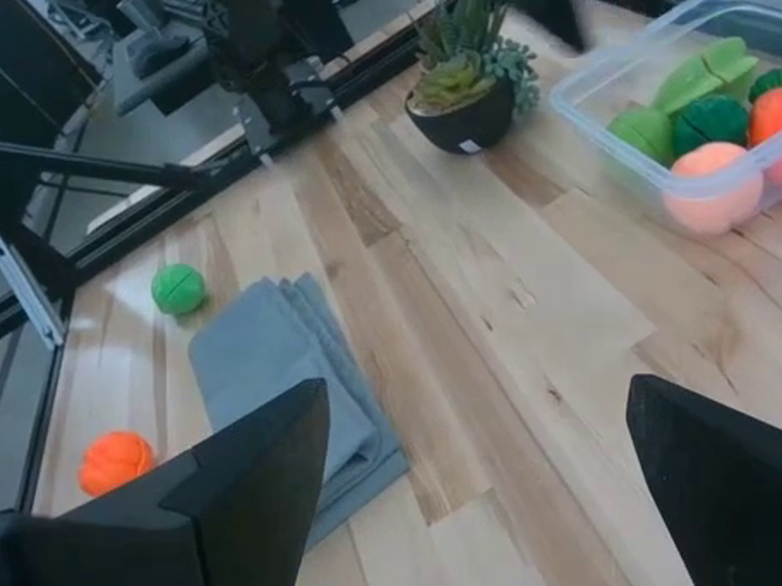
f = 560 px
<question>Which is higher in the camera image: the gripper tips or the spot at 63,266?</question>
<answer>The spot at 63,266 is higher in the camera image.</answer>
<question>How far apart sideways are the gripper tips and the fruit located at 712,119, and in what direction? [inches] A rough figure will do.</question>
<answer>For the fruit located at 712,119: 7 inches right.</answer>
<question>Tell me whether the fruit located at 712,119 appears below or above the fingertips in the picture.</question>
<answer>In the picture, the fruit located at 712,119 is above the fingertips.</answer>
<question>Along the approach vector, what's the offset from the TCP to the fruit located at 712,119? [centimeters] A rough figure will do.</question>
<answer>Roughly 28 centimeters ahead of the tips.</answer>
